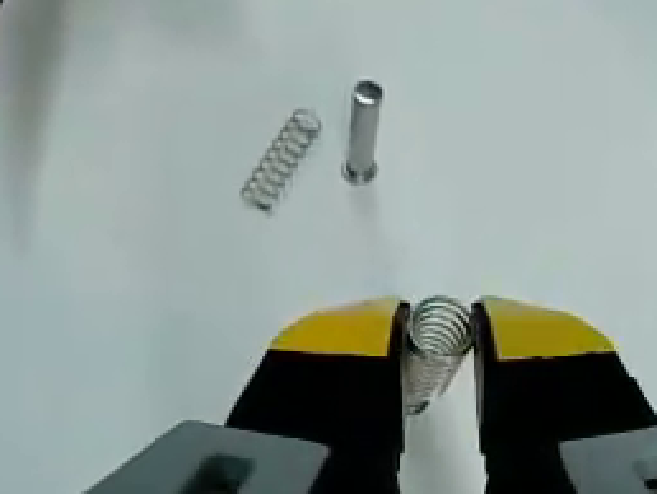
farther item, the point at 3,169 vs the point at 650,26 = point at 650,26
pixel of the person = not found
